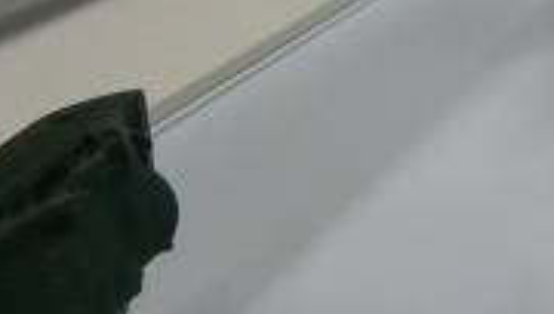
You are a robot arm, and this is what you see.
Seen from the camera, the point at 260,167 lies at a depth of 269 mm.
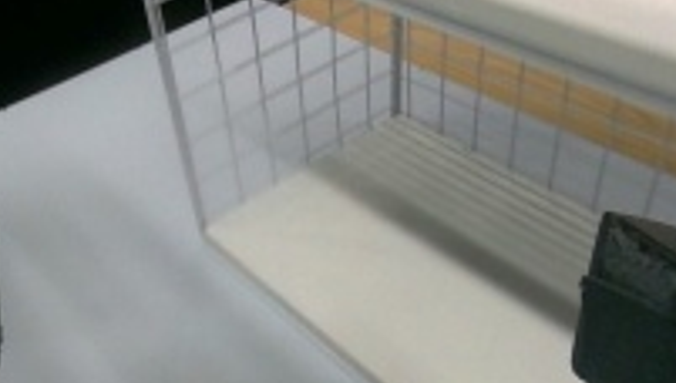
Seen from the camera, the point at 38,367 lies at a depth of 343 mm.
